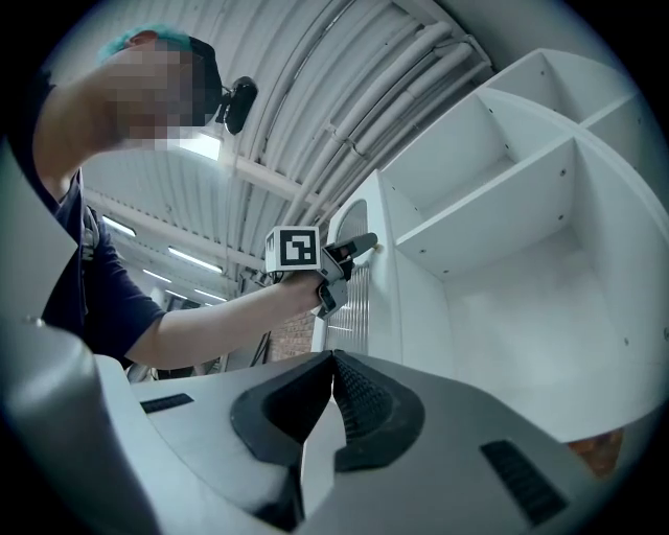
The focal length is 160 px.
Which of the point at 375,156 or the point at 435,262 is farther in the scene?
the point at 375,156

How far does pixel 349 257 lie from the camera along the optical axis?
27.7 centimetres

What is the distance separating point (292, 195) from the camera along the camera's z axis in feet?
4.887

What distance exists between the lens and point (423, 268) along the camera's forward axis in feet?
1.194

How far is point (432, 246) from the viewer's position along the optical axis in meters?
0.298

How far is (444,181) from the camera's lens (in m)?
0.444

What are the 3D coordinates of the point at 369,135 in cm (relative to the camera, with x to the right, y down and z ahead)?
(21.4, -84.4, 79.6)

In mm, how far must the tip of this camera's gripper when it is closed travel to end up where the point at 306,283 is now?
146

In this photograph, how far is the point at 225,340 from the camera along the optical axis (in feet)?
0.604

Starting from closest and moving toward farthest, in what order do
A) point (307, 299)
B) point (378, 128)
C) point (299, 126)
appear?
point (307, 299)
point (378, 128)
point (299, 126)

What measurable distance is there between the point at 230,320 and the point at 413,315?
0.301 m

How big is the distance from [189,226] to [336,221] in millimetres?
3154

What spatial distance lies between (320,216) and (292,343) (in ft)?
4.148

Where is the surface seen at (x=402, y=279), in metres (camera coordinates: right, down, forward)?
(0.131, 0.017, 0.292)

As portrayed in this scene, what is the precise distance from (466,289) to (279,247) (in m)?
0.460

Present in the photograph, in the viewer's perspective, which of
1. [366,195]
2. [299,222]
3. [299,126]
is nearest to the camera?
[366,195]

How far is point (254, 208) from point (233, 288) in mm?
3059

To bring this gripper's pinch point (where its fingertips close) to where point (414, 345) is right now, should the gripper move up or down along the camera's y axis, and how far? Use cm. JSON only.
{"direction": "down", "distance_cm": 7.6}

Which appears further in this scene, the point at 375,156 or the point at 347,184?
the point at 347,184

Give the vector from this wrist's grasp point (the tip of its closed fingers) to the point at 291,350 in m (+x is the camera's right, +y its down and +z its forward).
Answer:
(-0.419, 0.722, 1.302)

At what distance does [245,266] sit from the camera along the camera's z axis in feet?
11.050

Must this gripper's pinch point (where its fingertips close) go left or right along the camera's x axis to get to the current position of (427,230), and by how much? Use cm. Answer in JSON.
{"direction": "right", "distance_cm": 17.7}

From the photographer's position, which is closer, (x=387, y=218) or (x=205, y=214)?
(x=387, y=218)

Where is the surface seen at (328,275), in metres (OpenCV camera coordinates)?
(-0.010, 0.007, 0.237)

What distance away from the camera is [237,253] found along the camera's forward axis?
2808mm

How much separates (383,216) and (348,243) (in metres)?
0.147

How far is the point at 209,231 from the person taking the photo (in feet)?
7.686
